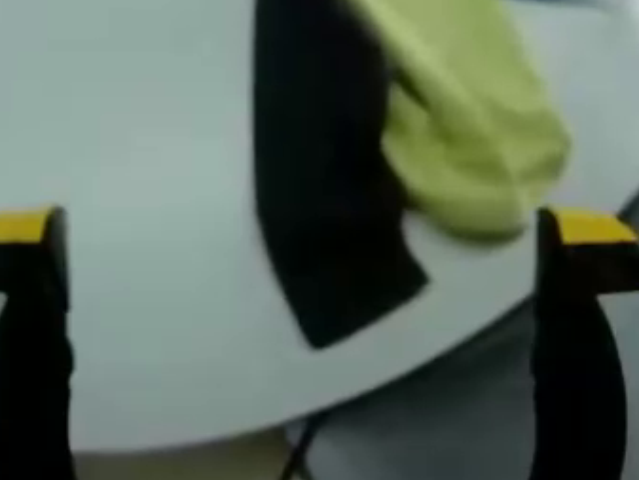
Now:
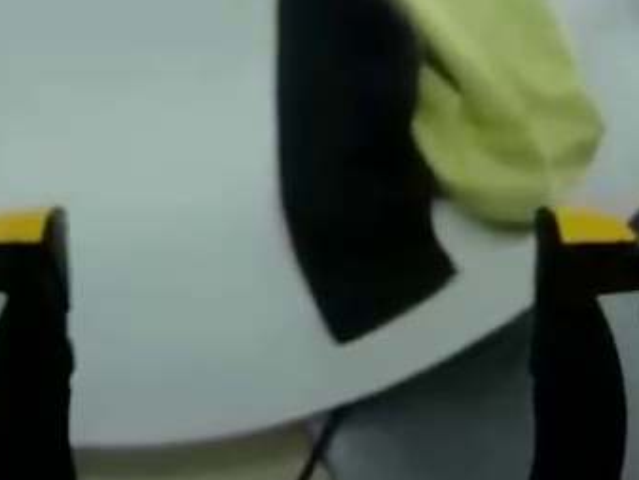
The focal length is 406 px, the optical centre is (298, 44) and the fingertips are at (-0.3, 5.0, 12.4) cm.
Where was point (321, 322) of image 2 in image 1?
[297, 329]
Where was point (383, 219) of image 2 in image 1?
[355, 229]
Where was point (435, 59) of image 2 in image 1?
[404, 79]
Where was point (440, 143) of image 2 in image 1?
[410, 157]
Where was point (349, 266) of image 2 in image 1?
[323, 274]
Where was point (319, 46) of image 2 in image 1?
[293, 65]
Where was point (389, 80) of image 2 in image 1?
[360, 98]
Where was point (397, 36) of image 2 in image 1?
[368, 57]
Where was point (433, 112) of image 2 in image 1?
[402, 129]
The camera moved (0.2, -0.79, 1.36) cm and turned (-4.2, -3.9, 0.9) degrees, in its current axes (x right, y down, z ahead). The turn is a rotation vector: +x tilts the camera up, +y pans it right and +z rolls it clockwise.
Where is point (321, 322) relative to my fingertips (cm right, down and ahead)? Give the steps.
Same point in image 1: (297, 329)
Lens distortion: significant, but it mostly cancels in the depth
Without the rotation = (297, 329) rotated by (4.2, 3.9, -0.9) degrees = (328, 287)
Shift in y = 287 − 322 = -35 px
Pixels from centre = 287 − 44 = 243 px
Depth = (focal length × move down − pixels from centre × move ahead) ÷ shift = (406 × (-0.79) − 243 × 1.36) ÷ (-35) = (-320.74 − 330.48) ÷ (-35) = -651.22 ÷ (-35) = 18.6 cm
Right of the camera ≈ 1.3 cm
Down from the camera ≈ 15.4 cm
From the fingertips = (right, down, depth) − fingertips = (1.3, 15.4, 18.6) − (-0.3, 5.0, 12.4) = (1.6, 10.4, 6.2) cm
Between the fingers? no
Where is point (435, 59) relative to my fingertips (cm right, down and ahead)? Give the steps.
Same point in image 1: (404, 79)
Lens distortion: small
Without the rotation = (404, 79) rotated by (4.2, 3.9, -0.9) degrees = (434, 48)
Shift in y = 48 − 59 = -11 px
Pixels from centre = 48 − 44 = 4 px
Depth = (focal length × move down − pixels from centre × move ahead) ÷ shift = (406 × (-0.79) − 4 × 1.36) ÷ (-11) = (-320.74 − 5.44) ÷ (-11) = -326.18 ÷ (-11) = 29.7 cm
Right of the camera ≈ 10.4 cm
Down from the camera ≈ 1.2 cm
From the fingertips = (right, down, depth) − fingertips = (10.4, 1.2, 29.7) − (-0.3, 5.0, 12.4) = (10.7, -3.8, 17.3) cm
Between the fingers? no
